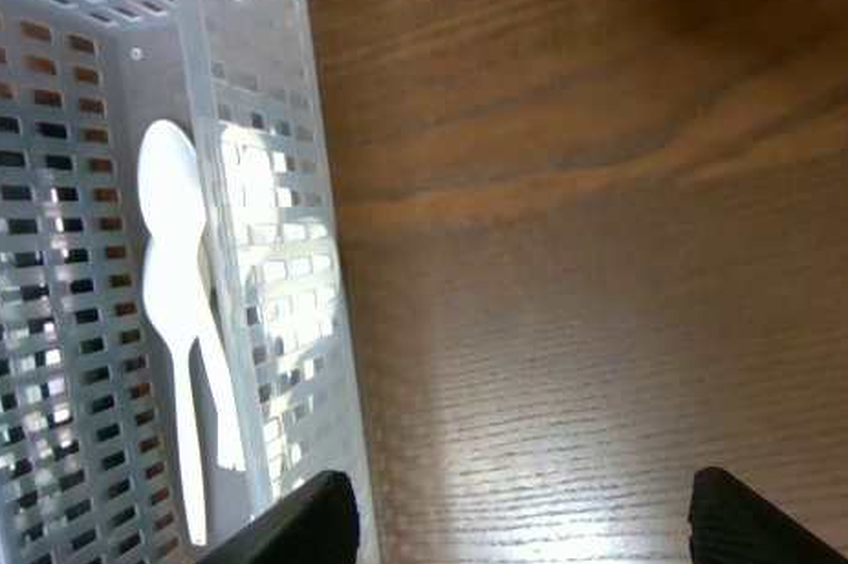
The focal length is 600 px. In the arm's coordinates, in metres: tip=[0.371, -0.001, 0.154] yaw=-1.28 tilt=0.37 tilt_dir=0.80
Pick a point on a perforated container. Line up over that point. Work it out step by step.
Perforated container: at (81, 55)
Spot straight below the gripper: (586, 338)
Gap right in the picture ≈ -0.238 m
Gap up in the picture ≈ 0.128 m
Picture right, in the arm's axes = (cos(yaw), sin(yaw)) = (cos(-1.28), sin(-1.28)) = (0.287, -0.958)
Picture up, in the arm's axes = (-sin(yaw), cos(yaw)) = (0.958, 0.287)
Move = gap right · picture right + gap up · picture up = -0.238 · (0.287, -0.958) + 0.128 · (0.958, 0.287) = (0.054, 0.265) m
Goal = tip + move = (0.371, -0.001) + (0.054, 0.265) = (0.425, 0.264) m
Distance to move = √(0.054² + 0.265²) = 0.270 m
Lined up already (within 0.02 m)? 0.270 ≥ 0.02, so no
